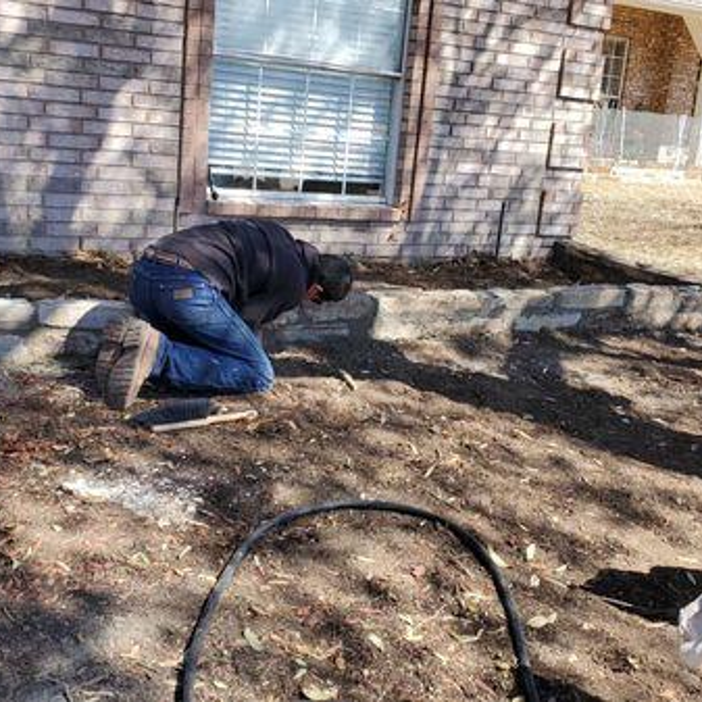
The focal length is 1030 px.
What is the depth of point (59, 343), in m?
5.113
